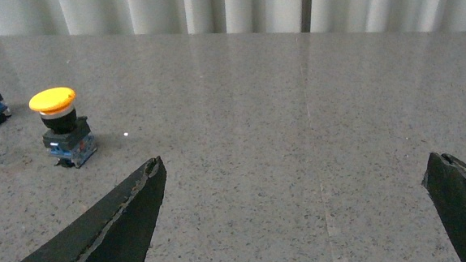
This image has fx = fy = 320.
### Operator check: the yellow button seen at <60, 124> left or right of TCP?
Left

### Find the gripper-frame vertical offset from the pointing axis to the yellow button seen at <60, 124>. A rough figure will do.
Down 11 cm

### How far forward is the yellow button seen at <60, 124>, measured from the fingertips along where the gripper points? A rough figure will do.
18 cm

